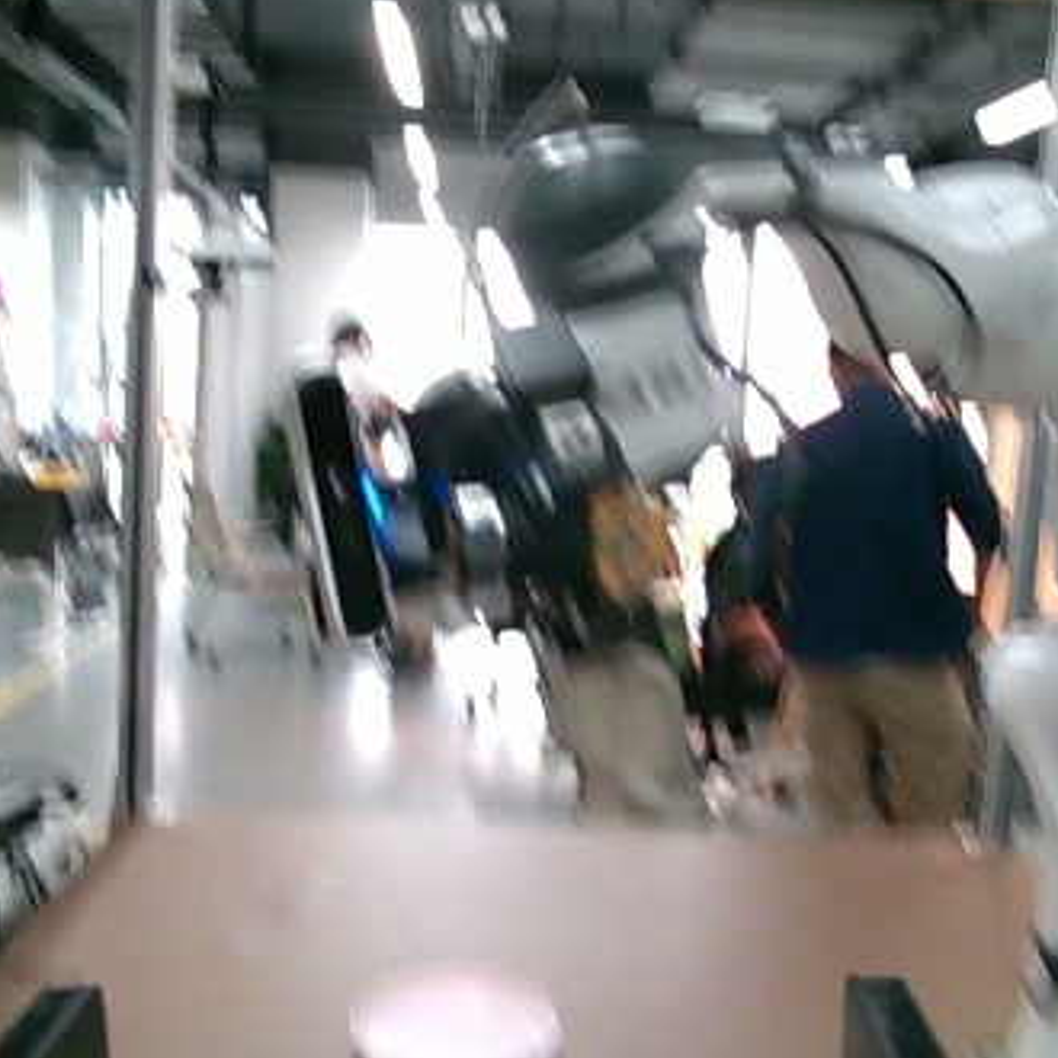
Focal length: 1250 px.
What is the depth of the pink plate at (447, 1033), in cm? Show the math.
Physical span ≈ 18.3 cm
Edge pixels: (354, 1033), (559, 1033)
Apparent span = 559 − 354 = 205 px
Distance from the camera = focal length × physical span ÷ apparent span = 1250 × 18.3 ÷ 205 = 111.6 cm
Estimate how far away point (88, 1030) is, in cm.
14.6
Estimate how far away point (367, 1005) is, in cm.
114.2
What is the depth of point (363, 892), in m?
1.443
